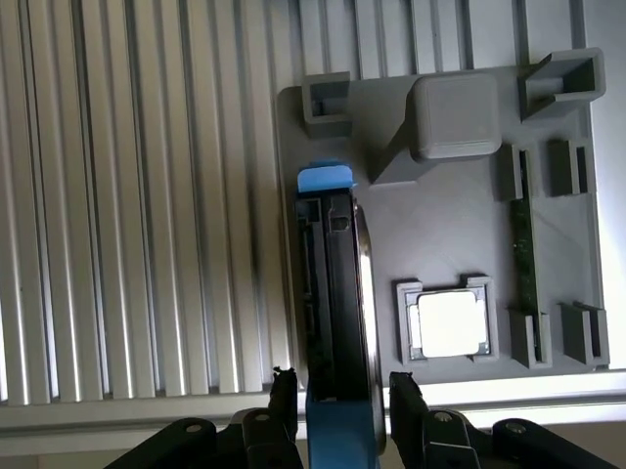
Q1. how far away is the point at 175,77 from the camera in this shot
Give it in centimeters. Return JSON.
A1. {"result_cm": 27.7}

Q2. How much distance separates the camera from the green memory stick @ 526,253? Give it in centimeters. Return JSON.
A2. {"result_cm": 25.0}

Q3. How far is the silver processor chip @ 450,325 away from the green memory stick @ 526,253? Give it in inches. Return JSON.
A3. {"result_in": 2.7}

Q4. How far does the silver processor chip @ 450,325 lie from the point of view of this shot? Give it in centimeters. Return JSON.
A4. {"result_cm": 25.4}

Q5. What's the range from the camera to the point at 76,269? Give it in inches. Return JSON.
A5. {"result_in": 11.1}

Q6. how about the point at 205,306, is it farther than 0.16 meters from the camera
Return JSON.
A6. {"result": true}

